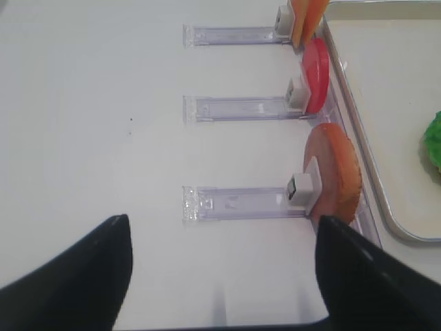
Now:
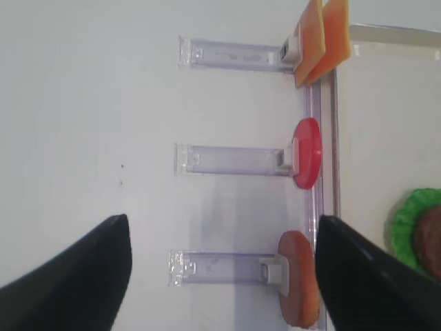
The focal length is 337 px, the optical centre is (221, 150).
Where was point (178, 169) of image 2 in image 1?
[188, 117]
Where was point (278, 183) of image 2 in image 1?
[292, 124]
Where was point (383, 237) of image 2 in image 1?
[421, 163]
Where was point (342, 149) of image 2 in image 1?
[352, 93]
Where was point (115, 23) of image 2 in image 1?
[129, 23]
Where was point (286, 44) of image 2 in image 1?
[278, 14]
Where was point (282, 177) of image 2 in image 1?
[295, 119]
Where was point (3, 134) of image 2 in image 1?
[20, 99]
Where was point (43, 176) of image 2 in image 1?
[53, 130]
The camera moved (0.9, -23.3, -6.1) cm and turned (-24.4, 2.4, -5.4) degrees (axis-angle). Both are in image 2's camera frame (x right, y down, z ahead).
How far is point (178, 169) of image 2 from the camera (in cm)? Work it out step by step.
In image 1: (188, 117)
Lens distortion: small
Without the rotation = (188, 117) rotated by (24.4, -2.4, 5.4) degrees = (179, -49)
Shift in y = -49 - 169 = -218 px
Pixels from centre = -49 - 150 = -199 px
Depth = (focal length * move down - pixels from centre * move ahead) / shift = (337 * (-23.3) - (-199) * (-6.1)) / (-218) = (-7852.1 - 1213.9) / (-218) = -9066 / (-218) = 41.6 cm
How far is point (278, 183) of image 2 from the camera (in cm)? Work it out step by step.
In image 1: (292, 124)
Lens distortion: small
Without the rotation = (292, 124) rotated by (24.4, -2.4, 5.4) degrees = (295, -27)
Shift in y = -27 - 183 = -210 px
Pixels from centre = -27 - 150 = -177 px
Depth = (focal length * move down - pixels from centre * move ahead) / shift = (337 * (-23.3) - (-177) * (-6.1)) / (-210) = (-7852.1 - 1079.7) / (-210) = -8931.8 / (-210) = 42.5 cm
